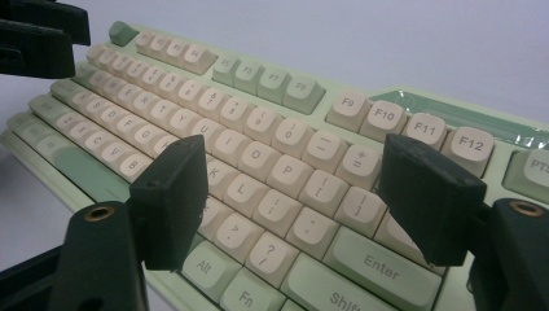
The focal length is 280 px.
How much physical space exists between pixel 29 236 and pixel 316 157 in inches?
7.35

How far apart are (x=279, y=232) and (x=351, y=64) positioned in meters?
0.15

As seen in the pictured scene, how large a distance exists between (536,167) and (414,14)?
177 millimetres

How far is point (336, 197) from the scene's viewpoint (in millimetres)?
124

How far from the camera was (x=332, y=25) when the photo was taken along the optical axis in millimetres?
248

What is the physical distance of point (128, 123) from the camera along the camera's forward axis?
177 mm

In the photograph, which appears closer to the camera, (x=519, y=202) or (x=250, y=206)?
(x=519, y=202)

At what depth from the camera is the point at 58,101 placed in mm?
207

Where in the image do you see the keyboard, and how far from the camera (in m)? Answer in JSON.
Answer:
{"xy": [251, 123], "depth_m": 0.153}

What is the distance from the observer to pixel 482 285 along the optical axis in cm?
6.3

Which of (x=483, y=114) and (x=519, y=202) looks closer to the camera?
(x=519, y=202)

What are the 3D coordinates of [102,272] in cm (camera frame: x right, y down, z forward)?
(-3.1, 2.1, 5.0)

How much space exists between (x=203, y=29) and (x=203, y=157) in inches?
9.20

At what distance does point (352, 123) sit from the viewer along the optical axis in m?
0.14

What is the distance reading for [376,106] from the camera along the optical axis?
0.452 feet

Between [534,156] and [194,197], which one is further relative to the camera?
[534,156]

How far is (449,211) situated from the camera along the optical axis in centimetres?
6.8

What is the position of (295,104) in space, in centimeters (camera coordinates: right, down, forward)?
(1.2, -2.8, 15.6)
